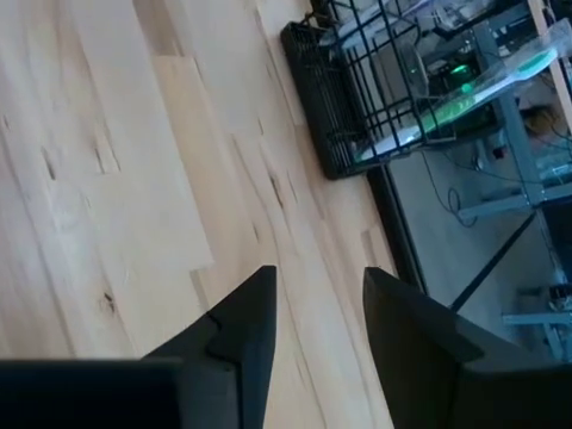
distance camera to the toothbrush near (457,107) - 34.0 cm
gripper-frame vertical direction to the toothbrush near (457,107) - up
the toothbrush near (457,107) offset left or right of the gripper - right 14.1 cm
